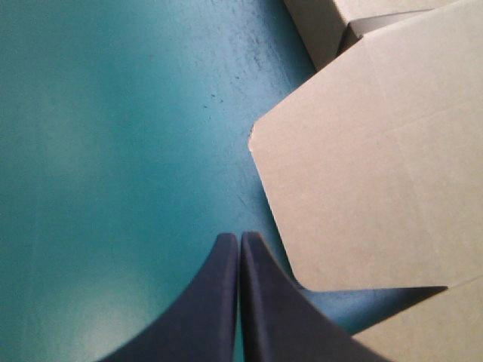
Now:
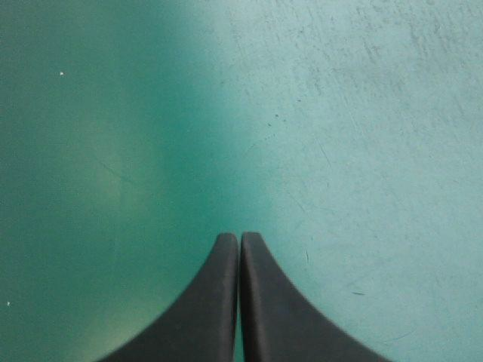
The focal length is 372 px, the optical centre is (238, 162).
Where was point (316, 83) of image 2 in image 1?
[255, 56]
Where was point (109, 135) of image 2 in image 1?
[21, 122]
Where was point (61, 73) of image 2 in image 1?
out of view
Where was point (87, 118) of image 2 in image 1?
out of view
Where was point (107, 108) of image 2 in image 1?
[17, 89]
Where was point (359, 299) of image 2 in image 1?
hidden
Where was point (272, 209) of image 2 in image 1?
[209, 202]
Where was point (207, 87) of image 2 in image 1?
[134, 62]
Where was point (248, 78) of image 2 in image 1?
[180, 51]
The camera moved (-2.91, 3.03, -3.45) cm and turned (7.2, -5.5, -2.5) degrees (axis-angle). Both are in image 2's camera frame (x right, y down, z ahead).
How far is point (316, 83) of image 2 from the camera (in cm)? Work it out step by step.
Match in image 1: (255, 56)
Lens distortion: small
With the camera's turn undone = (255, 56) rotated by (-7.2, 5.5, 2.5) degrees = (294, 106)
Disparity in y = 106 - 83 = 23 px
Pixels from centre = 106 - 162 = -56 px
Depth = (focal length * move down - pixels from centre * move ahead) / disparity = (372 * 3.03 - (-56) * (-3.45)) / 23 = (1127.16 - 193.2) / 23 = 933.96 / 23 = 40.6 cm
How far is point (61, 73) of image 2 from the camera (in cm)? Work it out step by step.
Match in image 1: out of view, so can't triangulate
Estimated depth ~ 47.5 cm
